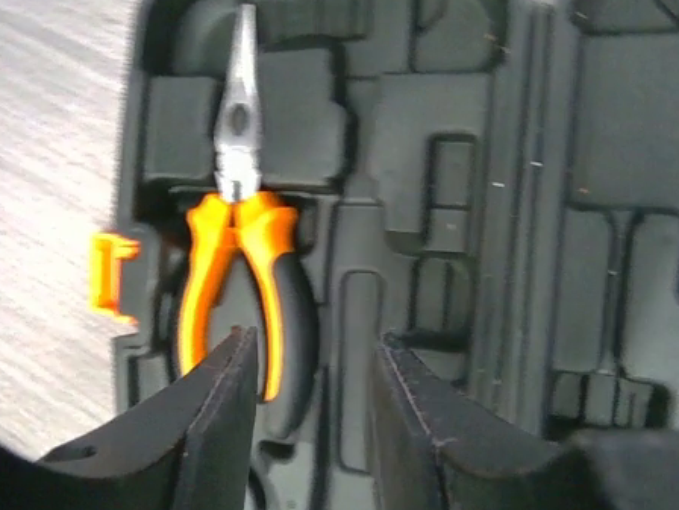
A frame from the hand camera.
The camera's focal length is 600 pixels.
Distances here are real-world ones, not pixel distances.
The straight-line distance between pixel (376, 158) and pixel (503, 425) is 0.13 meters.
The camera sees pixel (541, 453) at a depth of 0.07 meters.
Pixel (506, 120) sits 0.19 meters from the camera.
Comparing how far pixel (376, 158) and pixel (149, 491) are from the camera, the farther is pixel (376, 158).
